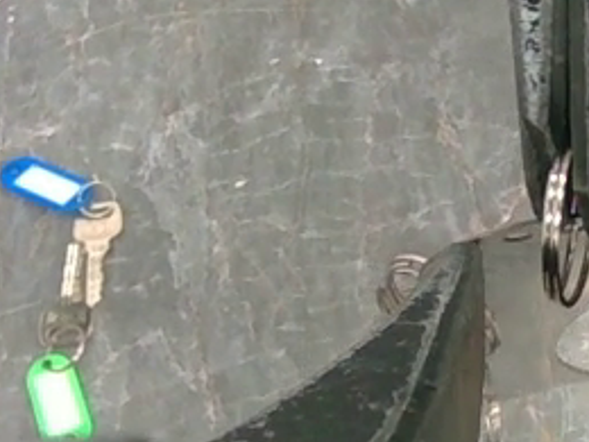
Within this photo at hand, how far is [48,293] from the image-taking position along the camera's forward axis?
1.734ft

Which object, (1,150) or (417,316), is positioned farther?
(1,150)

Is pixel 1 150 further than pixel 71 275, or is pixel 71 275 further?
pixel 1 150

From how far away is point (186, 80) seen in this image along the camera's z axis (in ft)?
1.824

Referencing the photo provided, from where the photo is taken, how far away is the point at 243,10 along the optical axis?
56.5cm

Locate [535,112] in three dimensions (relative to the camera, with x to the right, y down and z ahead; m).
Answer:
(0.031, -0.014, 0.126)

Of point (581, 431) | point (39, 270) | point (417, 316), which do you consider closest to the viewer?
point (417, 316)

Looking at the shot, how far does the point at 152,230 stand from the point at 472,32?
0.196m

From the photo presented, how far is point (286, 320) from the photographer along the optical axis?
0.497 metres

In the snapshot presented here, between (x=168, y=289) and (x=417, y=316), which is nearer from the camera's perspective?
(x=417, y=316)

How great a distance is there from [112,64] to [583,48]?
0.471m

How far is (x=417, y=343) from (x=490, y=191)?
0.405 metres

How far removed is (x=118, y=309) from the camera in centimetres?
51.8

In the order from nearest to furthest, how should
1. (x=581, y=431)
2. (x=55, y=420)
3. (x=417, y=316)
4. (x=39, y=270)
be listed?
(x=417, y=316) → (x=581, y=431) → (x=55, y=420) → (x=39, y=270)

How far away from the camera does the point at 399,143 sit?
0.517 m

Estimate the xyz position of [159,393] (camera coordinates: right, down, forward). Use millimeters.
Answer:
(-59, 80, 498)

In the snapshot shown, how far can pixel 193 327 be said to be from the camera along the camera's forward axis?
1.661ft

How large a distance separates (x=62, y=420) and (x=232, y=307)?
8.9 centimetres

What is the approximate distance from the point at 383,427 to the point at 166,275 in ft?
1.444

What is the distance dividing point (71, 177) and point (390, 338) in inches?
17.96

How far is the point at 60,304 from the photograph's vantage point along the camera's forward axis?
523mm

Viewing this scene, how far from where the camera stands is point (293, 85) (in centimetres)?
54.2

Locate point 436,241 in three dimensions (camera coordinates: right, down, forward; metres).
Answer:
(0.071, 0.011, 0.495)
